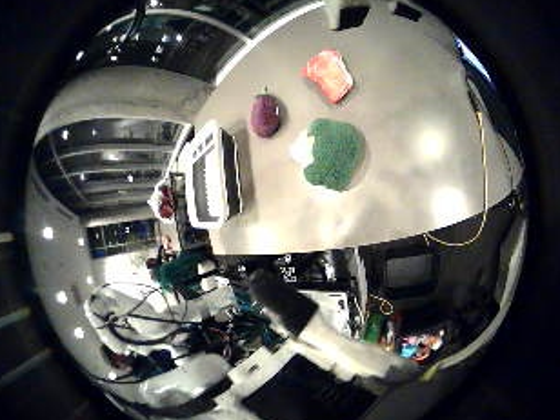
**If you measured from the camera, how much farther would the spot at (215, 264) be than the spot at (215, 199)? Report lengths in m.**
About 1.49 metres

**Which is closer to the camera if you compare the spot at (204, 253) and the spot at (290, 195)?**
The spot at (290, 195)

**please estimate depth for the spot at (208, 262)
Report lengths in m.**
About 1.97 metres

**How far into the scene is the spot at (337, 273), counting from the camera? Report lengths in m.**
About 0.65 metres

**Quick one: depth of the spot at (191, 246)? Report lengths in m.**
About 1.37 metres

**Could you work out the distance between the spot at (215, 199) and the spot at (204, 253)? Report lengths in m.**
About 2.04 metres

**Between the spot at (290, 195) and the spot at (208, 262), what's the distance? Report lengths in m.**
About 2.18 metres

